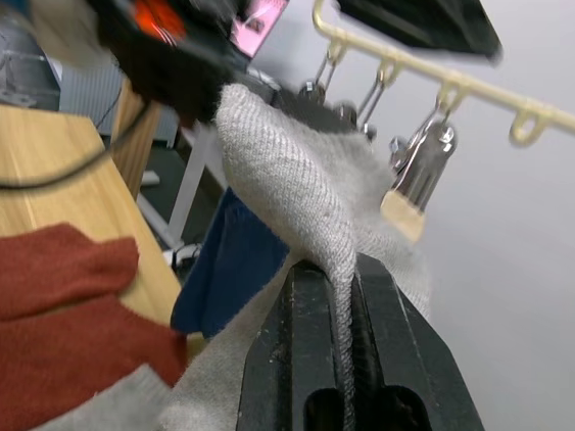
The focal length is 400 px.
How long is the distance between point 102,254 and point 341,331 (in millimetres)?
318

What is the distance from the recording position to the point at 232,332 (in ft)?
0.369

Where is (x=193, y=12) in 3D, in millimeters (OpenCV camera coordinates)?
(-27, -58, 115)

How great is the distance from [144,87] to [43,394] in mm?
207

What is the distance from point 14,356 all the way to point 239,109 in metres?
0.249

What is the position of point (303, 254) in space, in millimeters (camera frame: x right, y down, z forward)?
(3, 8, 82)

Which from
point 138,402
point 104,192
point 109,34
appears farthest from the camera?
point 104,192

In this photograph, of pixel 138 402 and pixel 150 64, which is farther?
pixel 138 402

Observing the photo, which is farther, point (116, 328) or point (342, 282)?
point (116, 328)

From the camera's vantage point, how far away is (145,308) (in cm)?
33.4

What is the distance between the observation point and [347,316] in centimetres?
7.4

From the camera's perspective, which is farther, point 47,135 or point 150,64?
point 47,135

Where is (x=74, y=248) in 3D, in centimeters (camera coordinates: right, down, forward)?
(-18.3, 2.9, 34.4)

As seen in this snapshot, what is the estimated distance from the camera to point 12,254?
312 millimetres

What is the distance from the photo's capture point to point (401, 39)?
115 mm

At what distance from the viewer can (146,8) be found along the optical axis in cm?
11.4

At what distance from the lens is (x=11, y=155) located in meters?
0.423

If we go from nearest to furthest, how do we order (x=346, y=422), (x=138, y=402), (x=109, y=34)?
(x=346, y=422) → (x=109, y=34) → (x=138, y=402)

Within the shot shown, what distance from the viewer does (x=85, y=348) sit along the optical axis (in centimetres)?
27.3

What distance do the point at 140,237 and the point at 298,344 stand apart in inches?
14.45

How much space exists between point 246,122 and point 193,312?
0.218 metres

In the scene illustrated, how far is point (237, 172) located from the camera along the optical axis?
86 millimetres

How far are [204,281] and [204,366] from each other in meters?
0.150
